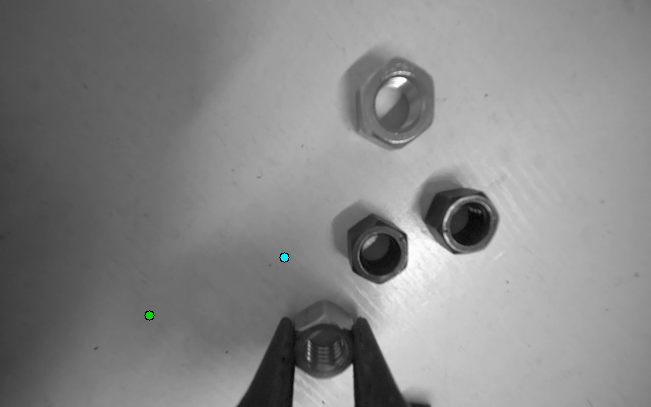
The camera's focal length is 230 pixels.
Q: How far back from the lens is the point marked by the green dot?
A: 9.3 cm
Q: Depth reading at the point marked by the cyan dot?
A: 9.0 cm
